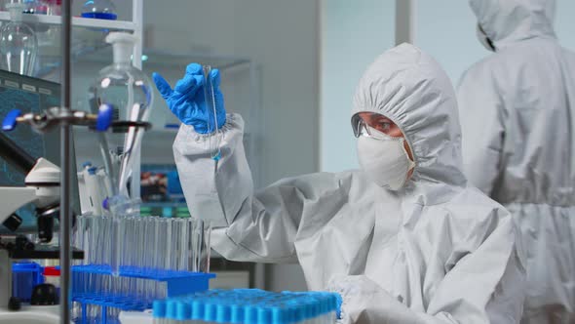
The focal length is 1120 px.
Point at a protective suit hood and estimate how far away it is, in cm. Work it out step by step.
Location: (416, 110)
Opposite edges: (383, 54), (459, 184)
Apparent size = √((459 − 383)² + (184 − 54)²) = 151 px
Real size ≈ 32.8 cm
Distance from the camera = focal length × real size ÷ apparent size = 1120 × 32.8 ÷ 151 = 243.3 cm
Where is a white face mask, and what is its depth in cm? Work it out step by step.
Location: (385, 161)
Opposite edges: (359, 137), (406, 180)
Apparent size = √((406 − 359)² + (180 − 137)²) = 64 px
Real size ≈ 14.0 cm
Distance from the camera = focal length × real size ÷ apparent size = 1120 × 14.0 ÷ 64 = 245.0 cm
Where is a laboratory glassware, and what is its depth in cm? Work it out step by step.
Location: (126, 118)
Opposite edges: (122, 32), (122, 214)
Apparent size = 214 − 32 = 182 px
Real size ≈ 28.9 cm
Distance from the camera = focal length × real size ÷ apparent size = 1120 × 28.9 ÷ 182 = 177.8 cm
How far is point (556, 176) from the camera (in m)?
3.04
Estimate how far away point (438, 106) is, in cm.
240.8
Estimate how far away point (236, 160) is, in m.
2.50
